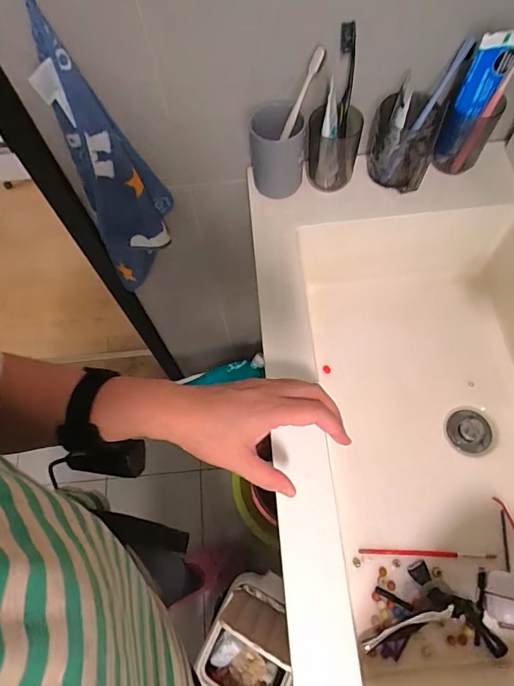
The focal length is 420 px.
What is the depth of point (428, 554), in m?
0.53
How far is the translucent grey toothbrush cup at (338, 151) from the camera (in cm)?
59.4
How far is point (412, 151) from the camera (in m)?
0.55
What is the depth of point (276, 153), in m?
0.56
